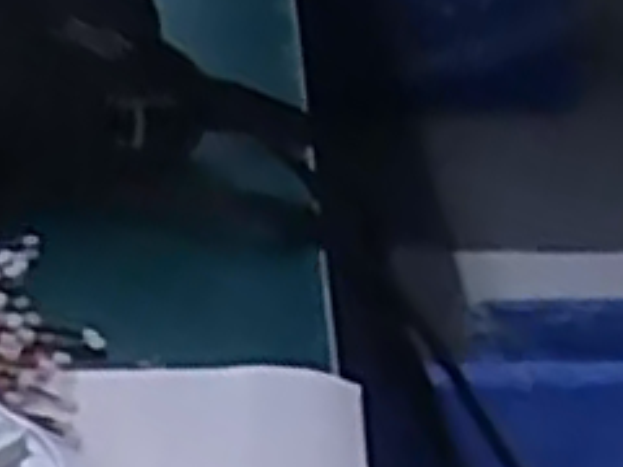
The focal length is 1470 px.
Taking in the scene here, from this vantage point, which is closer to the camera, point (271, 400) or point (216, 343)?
point (271, 400)

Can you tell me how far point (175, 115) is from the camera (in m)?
0.570

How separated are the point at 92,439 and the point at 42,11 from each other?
16.4cm

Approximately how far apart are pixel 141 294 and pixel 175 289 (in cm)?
1.2

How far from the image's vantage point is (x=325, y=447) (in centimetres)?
45.8

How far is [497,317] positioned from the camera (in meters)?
1.259

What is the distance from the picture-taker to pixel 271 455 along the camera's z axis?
1.493 ft

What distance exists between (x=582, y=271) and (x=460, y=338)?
0.726 meters

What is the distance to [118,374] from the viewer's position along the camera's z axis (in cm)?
47.6

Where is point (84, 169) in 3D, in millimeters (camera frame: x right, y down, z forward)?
(-84, -23, 536)

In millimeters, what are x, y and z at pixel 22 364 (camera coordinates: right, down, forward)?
(-93, 42, 469)

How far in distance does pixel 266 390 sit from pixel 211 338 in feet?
0.178

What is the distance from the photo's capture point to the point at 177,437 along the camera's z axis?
45.8 cm

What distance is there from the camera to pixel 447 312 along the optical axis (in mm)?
1214

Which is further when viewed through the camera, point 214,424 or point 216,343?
point 216,343

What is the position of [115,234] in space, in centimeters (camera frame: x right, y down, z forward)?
(-7.2, 0.1, 53.7)

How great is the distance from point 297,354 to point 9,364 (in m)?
0.096

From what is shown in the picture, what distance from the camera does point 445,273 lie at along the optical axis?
1.853m

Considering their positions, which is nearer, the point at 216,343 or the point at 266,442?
the point at 266,442

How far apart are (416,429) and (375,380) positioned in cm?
3.5

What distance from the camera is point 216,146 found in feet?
1.867
